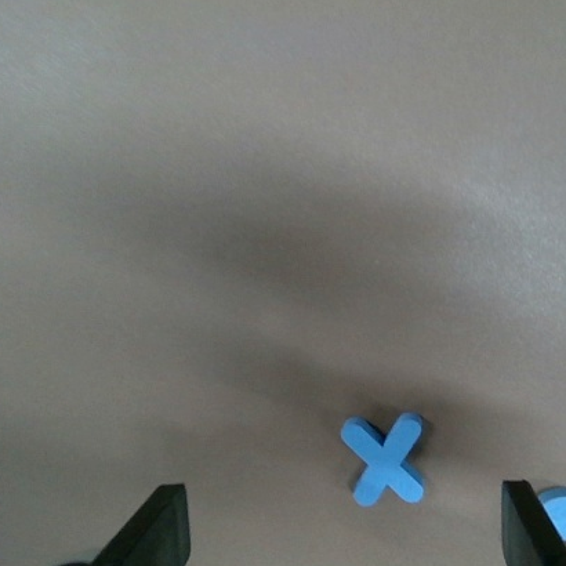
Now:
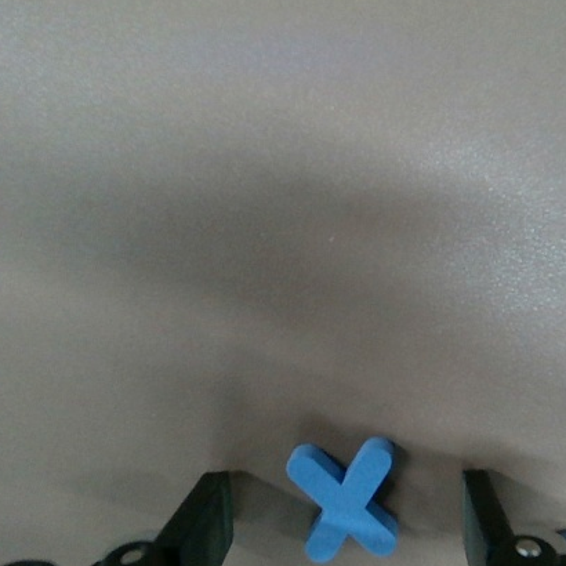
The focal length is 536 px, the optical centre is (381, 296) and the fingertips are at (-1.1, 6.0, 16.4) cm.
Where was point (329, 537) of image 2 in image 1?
[372, 487]
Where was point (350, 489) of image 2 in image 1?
[389, 451]
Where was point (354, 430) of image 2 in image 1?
[388, 399]
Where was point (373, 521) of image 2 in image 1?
[406, 475]
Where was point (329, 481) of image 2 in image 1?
[372, 443]
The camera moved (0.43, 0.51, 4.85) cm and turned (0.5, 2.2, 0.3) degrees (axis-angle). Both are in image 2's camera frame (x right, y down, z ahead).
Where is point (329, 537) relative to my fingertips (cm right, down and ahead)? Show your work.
In image 1: (372, 487)
Lens distortion: small
With the camera's turn undone = (372, 487) rotated by (-0.5, -2.2, -0.3) degrees = (352, 493)
Shift in y = 493 - 537 = -44 px
Pixels from centre = 493 - 296 = 197 px
Depth = (focal length * move down - pixels from centre * move ahead) / shift = (536 * 0.51 - 197 * 4.85) / (-44) = (273.36 - 955.45) / (-44) = -682.09 / (-44) = 15.5 cm
Right of the camera = (x - centre x) * depth / focal length = (329 - 381) * 15.5 / 536 = -1.5 cm
Down from the camera = (y - centre y) * depth / focal length = (537 - 296) * 15.5 / 536 = 7.0 cm
From the fingertips = (right, down, depth) - fingertips = (-1.5, 7.0, 15.5) - (-1.1, 6.0, 16.4) = (-0.4, 1.0, -0.9) cm
Between the fingers? yes
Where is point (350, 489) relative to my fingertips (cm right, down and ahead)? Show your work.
In image 1: (389, 451)
Lens distortion: small
With the camera's turn undone = (389, 451) rotated by (-0.5, -2.2, -0.3) degrees = (369, 456)
Shift in y = 456 - 489 = -33 px
Pixels from centre = 456 - 296 = 160 px
Depth = (focal length * move down - pixels from centre * move ahead) / shift = (536 * 0.51 - 160 * 4.85) / (-33) = (273.36 - 776) / (-33) = -502.64 / (-33) = 15.2 cm
Right of the camera = (x - centre x) * depth / focal length = (350 - 381) * 15.2 / 536 = -0.9 cm
Down from the camera = (y - centre y) * depth / focal length = (489 - 296) * 15.2 / 536 = 5.5 cm
From the fingertips = (right, down, depth) - fingertips = (-0.9, 5.5, 15.2) - (-1.1, 6.0, 16.4) = (0.2, -0.5, -1.2) cm
Between the fingers? yes
